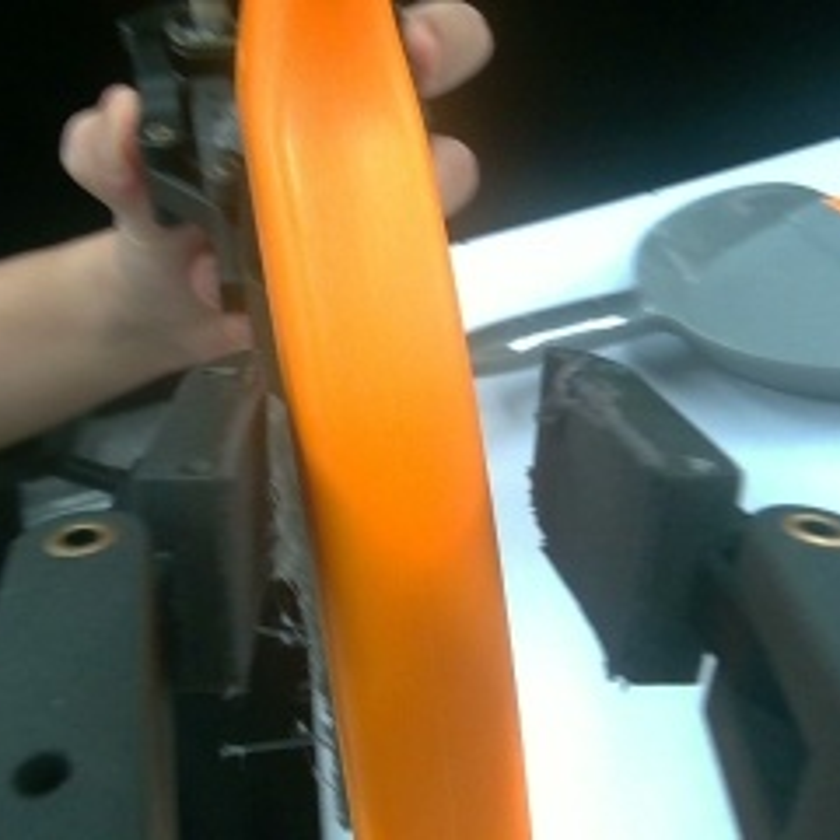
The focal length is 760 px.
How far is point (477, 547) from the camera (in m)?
0.087
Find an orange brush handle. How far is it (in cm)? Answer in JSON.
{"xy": [351, 236], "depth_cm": 8.4}
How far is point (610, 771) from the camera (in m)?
0.228
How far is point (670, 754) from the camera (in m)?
0.227
